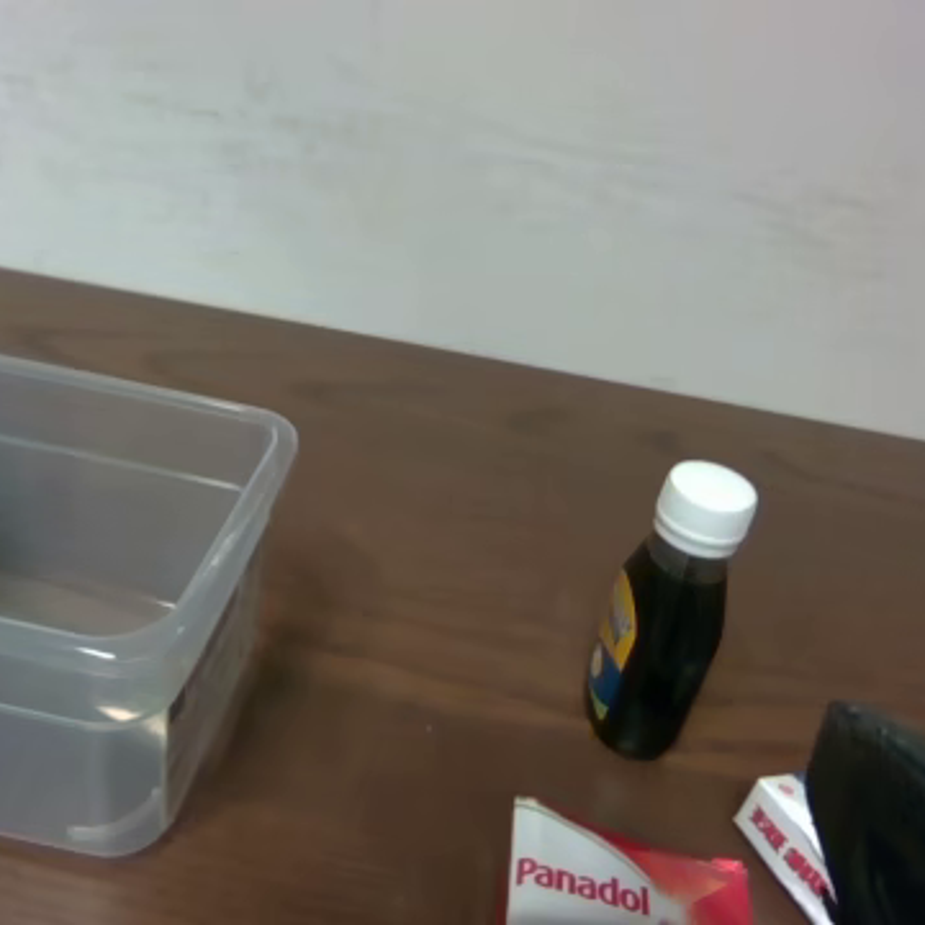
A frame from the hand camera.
Operator: So which is further, the container at column 80, row 486 or the white cap?
A) the white cap
B) the container
Robot: B
Operator: dist the white cap at column 707, row 499 to the container at column 80, row 486?
A) 2.3 inches
B) 9.1 inches
C) 4.6 inches
D) 18.3 inches
Robot: B
Operator: width check, the bottle vs 3 inches: is it wider
A) No
B) Yes
Robot: A
Operator: How far should the jaws open to grab the white cap?
A) 0.6 inches
B) 2.2 inches
C) 1.1 inches
D) 4.4 inches
Robot: C
